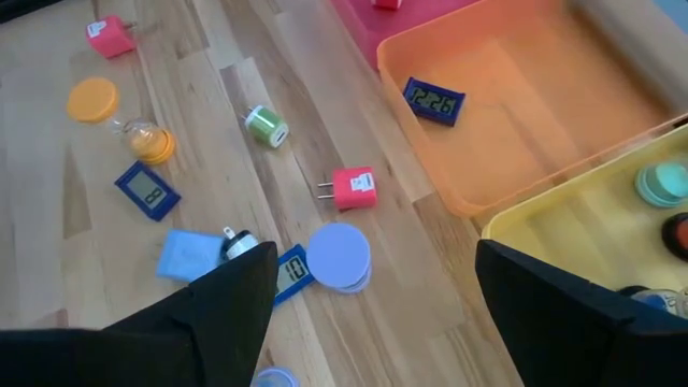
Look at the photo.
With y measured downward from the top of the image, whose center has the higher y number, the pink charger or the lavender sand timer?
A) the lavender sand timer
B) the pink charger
A
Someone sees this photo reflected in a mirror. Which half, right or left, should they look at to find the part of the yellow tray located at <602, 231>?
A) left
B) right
A
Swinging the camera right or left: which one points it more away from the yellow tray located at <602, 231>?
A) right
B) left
B
